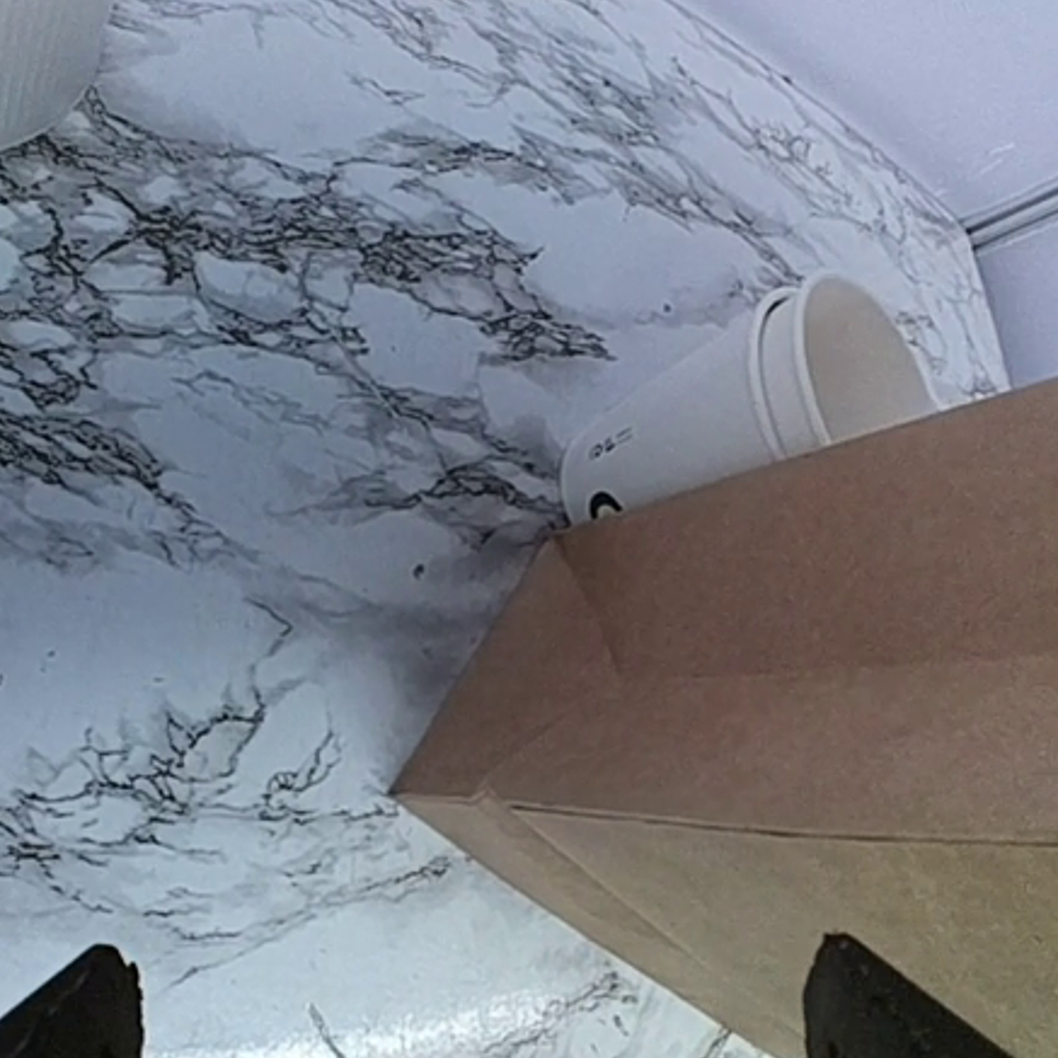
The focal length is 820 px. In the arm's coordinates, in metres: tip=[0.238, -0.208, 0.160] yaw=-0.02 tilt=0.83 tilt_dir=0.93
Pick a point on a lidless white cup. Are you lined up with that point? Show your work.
Lidless white cup: pixel (734, 407)
Where the gripper would land if lowered vertically: (189, 850)
Gap right in the picture ≈ 0.130 m
Gap up in the picture ≈ 0.128 m
Picture right, in the arm's axes = (cos(yaw), sin(yaw)) = (cos(-0.02), sin(-0.02)) = (1.000, -0.020)
Picture up, in the arm's axes = (-sin(yaw), cos(yaw)) = (0.020, 1.000)
Move = gap right * picture right + gap up * picture up = 0.130 * (1.000, -0.020) + 0.128 * (0.020, 1.000) = (0.133, 0.125) m
Goal = tip + move = (0.238, -0.208) + (0.133, 0.125) = (0.371, -0.083) m
Distance to move = sqrt(0.133^2 + 0.125^2) = 0.183 m
Lined up (within 0.02 m)? 0.183 >= 0.02, so no
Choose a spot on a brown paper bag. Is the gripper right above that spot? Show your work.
Brown paper bag: pixel (880, 688)
Where the gripper would land if lowered vertically: (189, 850)
Gap right in the picture ≈ 0.103 m
Gap up in the picture ≈ 0.039 m
Picture right, in the arm's axes = (cos(yaw), sin(yaw)) = (cos(-0.02), sin(-0.02)) = (1.000, -0.020)
Picture up, in the arm's axes = (-sin(yaw), cos(yaw)) = (0.020, 1.000)
Move = gap right * picture right + gap up * picture up = 0.103 * (1.000, -0.020) + 0.039 * (0.020, 1.000) = (0.104, 0.037) m
Goal = tip + move = (0.238, -0.208) + (0.104, 0.037) = (0.342, -0.171) m
Distance to move = sqrt(0.104^2 + 0.037^2) = 0.110 m
Lined up (within 0.02 m)? 0.110 >= 0.02, so no
